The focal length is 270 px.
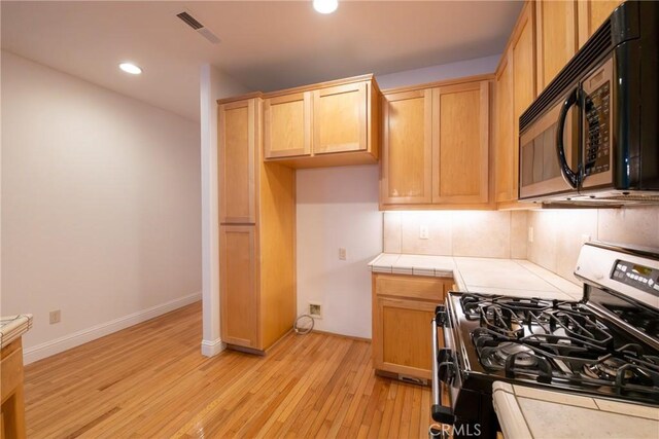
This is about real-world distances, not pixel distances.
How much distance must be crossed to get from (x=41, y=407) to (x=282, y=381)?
1569 mm

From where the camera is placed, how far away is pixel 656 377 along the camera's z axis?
604mm

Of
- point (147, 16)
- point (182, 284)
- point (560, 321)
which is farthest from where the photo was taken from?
point (182, 284)

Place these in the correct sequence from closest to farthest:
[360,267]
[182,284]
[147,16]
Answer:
[147,16] < [360,267] < [182,284]

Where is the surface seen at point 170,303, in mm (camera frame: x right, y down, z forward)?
(-2087, 1107, 3527)

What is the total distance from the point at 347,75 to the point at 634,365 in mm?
2670

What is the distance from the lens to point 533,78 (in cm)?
128

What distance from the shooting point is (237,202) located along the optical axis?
2398 millimetres

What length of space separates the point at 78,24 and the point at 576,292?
11.4 feet

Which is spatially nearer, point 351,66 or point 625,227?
point 625,227

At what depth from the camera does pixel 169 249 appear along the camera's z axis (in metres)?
3.55

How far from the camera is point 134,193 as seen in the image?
10.3 feet

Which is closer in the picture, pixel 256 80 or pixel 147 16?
pixel 147 16

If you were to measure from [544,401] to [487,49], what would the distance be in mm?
2499

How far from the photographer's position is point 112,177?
2922 millimetres

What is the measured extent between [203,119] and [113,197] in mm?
1485

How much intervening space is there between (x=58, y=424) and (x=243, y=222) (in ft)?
5.52

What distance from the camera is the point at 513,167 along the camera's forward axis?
60.5 inches

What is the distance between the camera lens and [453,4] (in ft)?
5.54

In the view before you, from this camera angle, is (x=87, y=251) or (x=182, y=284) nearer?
(x=87, y=251)

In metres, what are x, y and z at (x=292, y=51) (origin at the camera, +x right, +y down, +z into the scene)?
(-0.30, -1.36, 2.18)

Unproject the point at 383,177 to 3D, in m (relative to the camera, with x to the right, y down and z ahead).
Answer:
(0.45, -0.35, 2.23)

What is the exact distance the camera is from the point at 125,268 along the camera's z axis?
9.95ft
